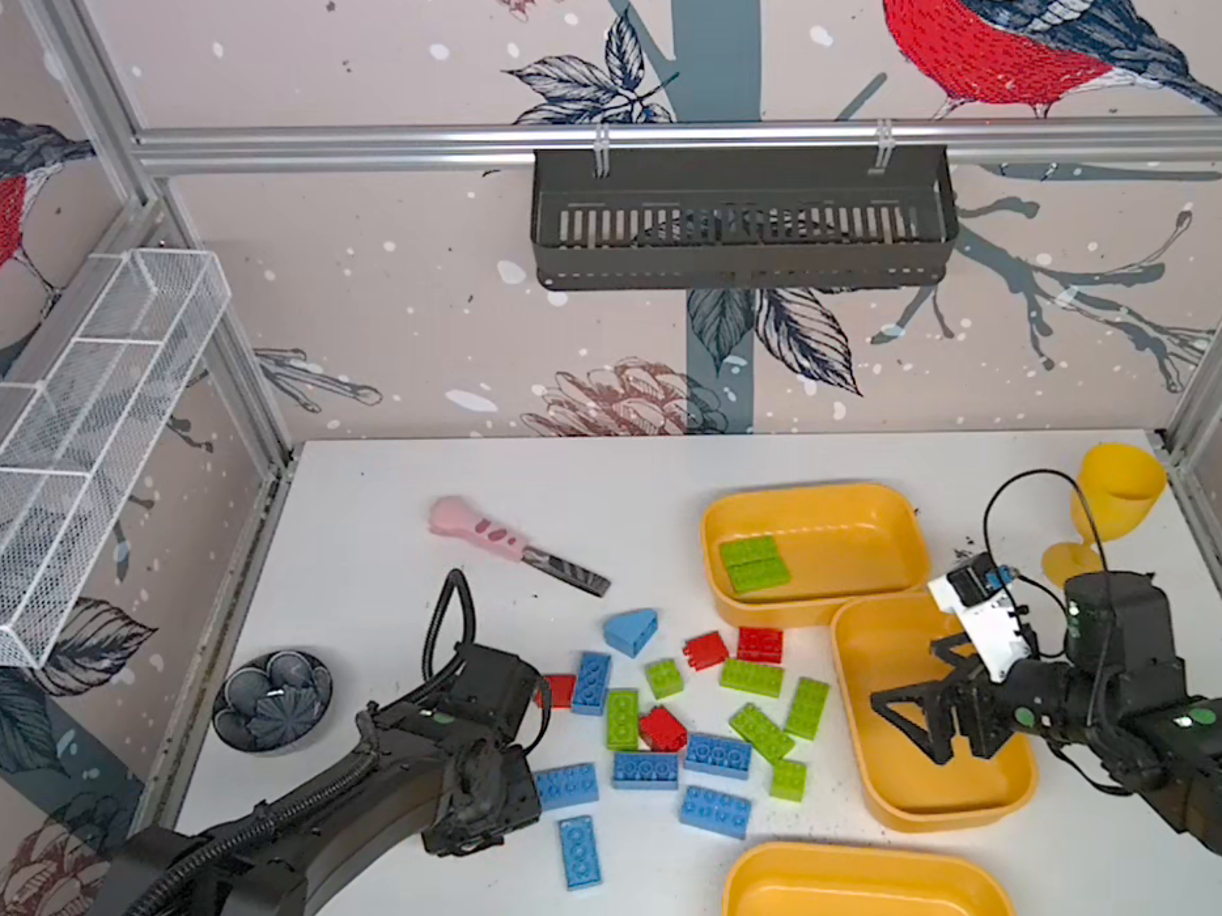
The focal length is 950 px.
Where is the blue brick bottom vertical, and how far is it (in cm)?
(578, 842), 89.9 cm
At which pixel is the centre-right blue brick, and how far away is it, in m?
(707, 754), 0.949 m
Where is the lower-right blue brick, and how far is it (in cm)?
(707, 809), 91.0 cm
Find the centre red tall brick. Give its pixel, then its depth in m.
(663, 734), 0.957 m
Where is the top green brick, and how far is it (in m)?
(768, 682), 1.007 m
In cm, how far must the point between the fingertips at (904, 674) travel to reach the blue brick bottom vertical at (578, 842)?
34.5
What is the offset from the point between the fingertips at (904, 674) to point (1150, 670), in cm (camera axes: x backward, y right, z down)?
18.2, 12.3, -3.1
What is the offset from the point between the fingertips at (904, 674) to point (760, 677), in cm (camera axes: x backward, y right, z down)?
-19.3, -10.8, 3.3
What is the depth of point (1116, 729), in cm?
63.0
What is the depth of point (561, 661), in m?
1.036
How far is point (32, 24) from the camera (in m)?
0.850
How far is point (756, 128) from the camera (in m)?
0.987
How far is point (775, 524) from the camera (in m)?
1.158
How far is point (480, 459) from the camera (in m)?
1.277
